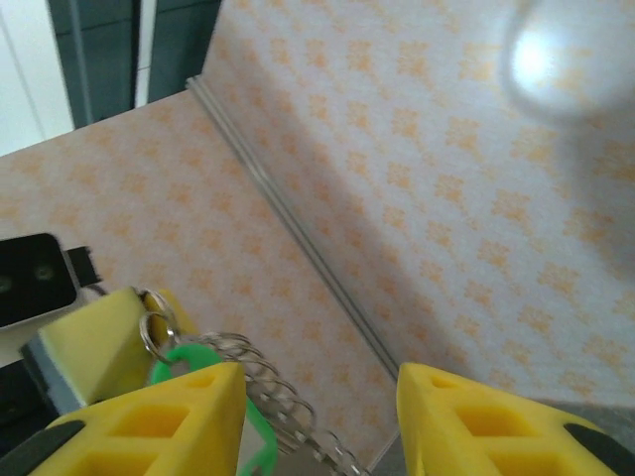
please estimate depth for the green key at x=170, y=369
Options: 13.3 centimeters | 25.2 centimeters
13.3 centimeters
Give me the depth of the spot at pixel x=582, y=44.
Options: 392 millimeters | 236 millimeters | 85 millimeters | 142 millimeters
392 millimeters
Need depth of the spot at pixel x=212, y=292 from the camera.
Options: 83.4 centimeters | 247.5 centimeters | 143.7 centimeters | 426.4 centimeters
83.4 centimeters
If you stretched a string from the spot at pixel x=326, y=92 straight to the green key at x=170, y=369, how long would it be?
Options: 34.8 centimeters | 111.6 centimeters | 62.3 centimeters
62.3 centimeters
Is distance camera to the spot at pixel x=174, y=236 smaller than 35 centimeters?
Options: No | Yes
No
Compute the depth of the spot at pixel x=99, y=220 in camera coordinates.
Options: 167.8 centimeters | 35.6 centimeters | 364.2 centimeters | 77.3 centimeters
77.3 centimeters
